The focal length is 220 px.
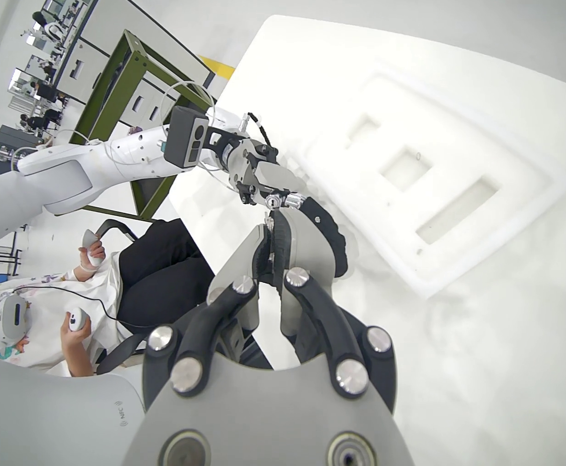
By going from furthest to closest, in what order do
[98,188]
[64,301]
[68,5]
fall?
1. [68,5]
2. [64,301]
3. [98,188]

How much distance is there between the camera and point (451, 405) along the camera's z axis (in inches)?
10.42

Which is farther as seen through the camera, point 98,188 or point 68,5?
point 68,5

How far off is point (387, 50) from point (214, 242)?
52.0 centimetres

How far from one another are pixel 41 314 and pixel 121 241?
1.720 metres

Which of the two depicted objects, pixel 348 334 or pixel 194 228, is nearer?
pixel 348 334

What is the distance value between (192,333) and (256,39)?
71.5cm

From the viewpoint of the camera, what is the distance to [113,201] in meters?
2.312

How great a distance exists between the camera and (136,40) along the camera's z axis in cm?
69.4

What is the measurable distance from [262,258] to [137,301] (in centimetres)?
83.4

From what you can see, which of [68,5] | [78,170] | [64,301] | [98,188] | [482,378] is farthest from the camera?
[68,5]

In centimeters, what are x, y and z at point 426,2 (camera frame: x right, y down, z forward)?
(67.3, -107.1, 88.7)

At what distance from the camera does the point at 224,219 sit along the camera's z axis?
52.6cm

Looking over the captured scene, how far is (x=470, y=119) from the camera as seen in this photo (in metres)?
0.260

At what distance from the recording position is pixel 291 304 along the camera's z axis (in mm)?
88

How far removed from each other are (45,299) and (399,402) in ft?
3.507

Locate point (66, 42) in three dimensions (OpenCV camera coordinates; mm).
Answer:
(-3996, -3517, 3359)

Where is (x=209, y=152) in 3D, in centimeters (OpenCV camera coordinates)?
(-12.9, -13.8, 36.6)

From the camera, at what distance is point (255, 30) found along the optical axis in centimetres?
149.2

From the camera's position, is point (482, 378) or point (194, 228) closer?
point (482, 378)

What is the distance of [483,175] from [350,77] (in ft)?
0.909

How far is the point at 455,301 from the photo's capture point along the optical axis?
0.908 feet

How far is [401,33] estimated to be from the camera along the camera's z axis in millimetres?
938
